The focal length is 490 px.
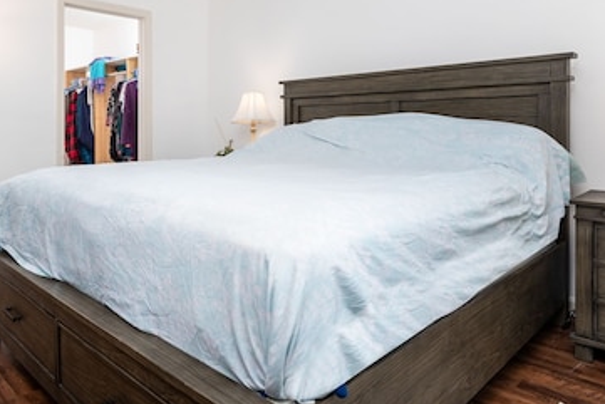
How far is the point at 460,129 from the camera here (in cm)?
245

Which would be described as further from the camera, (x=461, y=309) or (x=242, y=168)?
(x=242, y=168)

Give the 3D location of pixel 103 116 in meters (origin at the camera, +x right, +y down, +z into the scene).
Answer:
(-2.15, -0.92, 5.13)

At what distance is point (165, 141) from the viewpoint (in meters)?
4.39

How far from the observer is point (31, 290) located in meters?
1.76

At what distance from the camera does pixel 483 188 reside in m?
1.81

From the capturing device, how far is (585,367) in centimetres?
216

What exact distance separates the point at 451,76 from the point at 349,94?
2.36 ft

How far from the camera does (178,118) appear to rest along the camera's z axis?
4.46 meters

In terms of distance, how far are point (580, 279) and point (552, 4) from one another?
1.43 meters

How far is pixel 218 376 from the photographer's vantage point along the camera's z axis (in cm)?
111

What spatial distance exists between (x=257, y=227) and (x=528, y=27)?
227 cm

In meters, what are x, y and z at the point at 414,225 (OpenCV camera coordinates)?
(0.30, 0.06, 1.37)

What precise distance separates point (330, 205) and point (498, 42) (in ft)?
6.63

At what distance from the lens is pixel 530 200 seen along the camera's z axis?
2062 millimetres

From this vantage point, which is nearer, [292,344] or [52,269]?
[292,344]

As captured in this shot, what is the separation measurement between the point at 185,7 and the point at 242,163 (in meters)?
2.54

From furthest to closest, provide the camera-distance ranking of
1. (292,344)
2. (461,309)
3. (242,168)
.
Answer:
(242,168) > (461,309) > (292,344)

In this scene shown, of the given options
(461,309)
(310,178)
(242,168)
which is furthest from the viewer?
(242,168)

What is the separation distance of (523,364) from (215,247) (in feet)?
5.32

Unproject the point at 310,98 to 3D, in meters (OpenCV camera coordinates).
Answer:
(0.06, -0.77, 3.59)

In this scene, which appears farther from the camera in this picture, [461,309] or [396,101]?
[396,101]

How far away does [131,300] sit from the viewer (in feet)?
4.45
